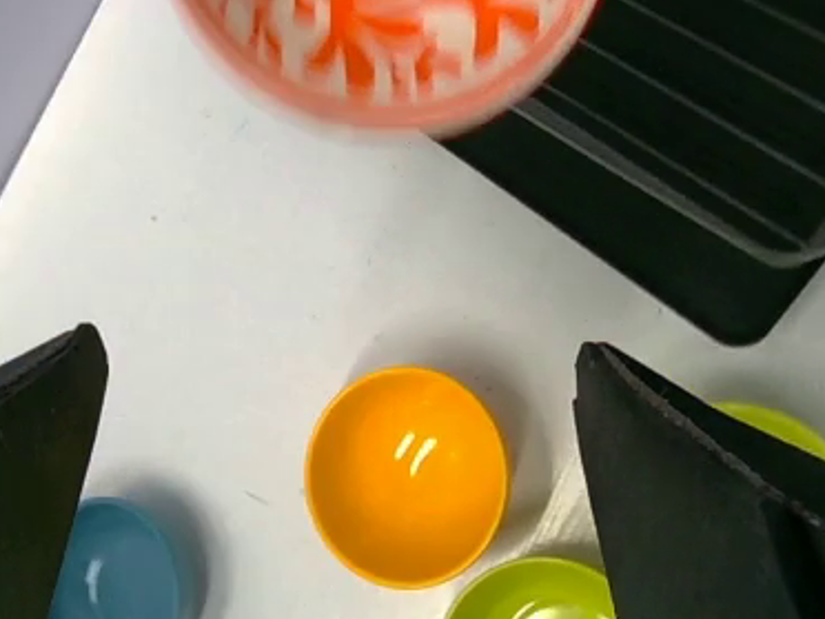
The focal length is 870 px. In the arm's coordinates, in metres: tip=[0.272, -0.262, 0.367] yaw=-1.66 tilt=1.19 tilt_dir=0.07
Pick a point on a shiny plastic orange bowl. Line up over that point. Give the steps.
Shiny plastic orange bowl: at (404, 473)
Going straight down, the gripper lands at: (601, 458)
Offset right in the picture ≈ -0.106 m
Offset up in the picture ≈ -0.007 m
Picture right, in the arm's axes = (cos(yaw), sin(yaw)) = (cos(-1.66), sin(-1.66)) = (-0.089, -0.996)
Picture up, in the arm's axes = (-sin(yaw), cos(yaw)) = (0.996, -0.089)
Move = offset right * picture right + offset up * picture up = -0.106 * (-0.089, -0.996) + (-0.007) * (0.996, -0.089) = (0.002, 0.106) m
New position = tip + move = (0.272, -0.262) + (0.002, 0.106) = (0.274, -0.156) m
Distance to move = sqrt(0.002^2 + 0.106^2) = 0.106 m
Lined up before moving (within 0.02 m)? 0.106 >= 0.02, so no
